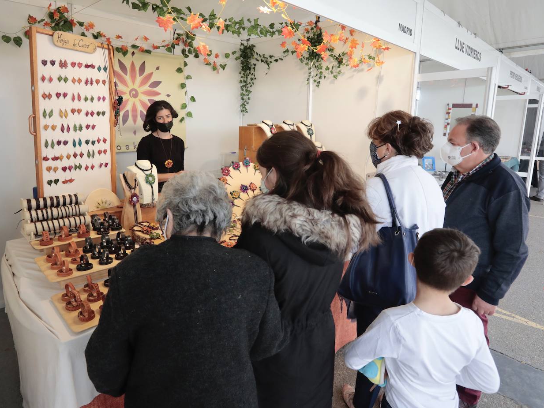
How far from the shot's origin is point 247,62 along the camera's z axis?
562cm

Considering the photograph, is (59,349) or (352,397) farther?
(352,397)

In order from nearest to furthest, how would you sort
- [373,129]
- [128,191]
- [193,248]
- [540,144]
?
[193,248] < [373,129] < [128,191] < [540,144]

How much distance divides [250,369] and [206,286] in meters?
0.32

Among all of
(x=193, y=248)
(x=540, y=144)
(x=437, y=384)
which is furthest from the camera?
(x=540, y=144)

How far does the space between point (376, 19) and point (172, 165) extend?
7.03 ft

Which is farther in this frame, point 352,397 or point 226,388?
point 352,397

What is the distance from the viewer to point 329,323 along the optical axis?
125 centimetres

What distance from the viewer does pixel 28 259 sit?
6.39 feet

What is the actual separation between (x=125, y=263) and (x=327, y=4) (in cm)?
225

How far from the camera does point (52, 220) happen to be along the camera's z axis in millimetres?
2019

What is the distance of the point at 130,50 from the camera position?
423 cm

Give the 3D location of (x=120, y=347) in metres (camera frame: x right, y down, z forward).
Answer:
(-0.39, 0.36, 0.90)

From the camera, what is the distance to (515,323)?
2.82 m

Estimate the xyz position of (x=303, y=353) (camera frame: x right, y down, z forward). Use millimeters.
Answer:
(104, 496, 1162)

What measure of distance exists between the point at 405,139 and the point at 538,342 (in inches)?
84.3

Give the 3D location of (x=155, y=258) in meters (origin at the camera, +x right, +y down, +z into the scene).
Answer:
(-0.28, 0.13, 0.85)

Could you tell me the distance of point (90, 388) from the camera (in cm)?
137

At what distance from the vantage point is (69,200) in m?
2.13

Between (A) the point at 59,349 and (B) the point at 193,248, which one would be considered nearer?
(B) the point at 193,248

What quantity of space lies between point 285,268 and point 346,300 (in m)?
0.88

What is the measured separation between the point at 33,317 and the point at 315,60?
440 centimetres

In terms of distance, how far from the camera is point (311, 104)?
5009 mm
